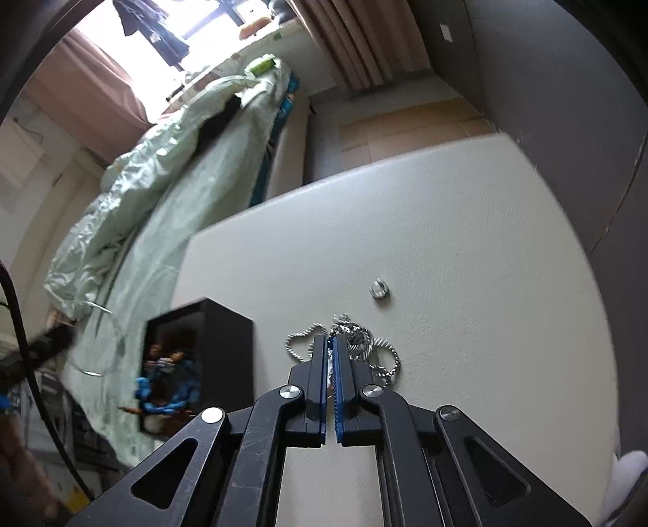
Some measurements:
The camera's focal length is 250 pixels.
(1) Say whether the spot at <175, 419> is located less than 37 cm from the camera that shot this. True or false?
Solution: true
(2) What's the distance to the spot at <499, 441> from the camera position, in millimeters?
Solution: approximately 96 mm
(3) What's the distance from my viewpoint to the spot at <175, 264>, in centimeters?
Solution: approximately 35 cm
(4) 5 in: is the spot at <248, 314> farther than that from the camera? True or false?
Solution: true
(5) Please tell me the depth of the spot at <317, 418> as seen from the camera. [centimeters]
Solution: approximately 7 cm
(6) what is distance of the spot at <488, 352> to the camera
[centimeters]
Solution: approximately 13 cm
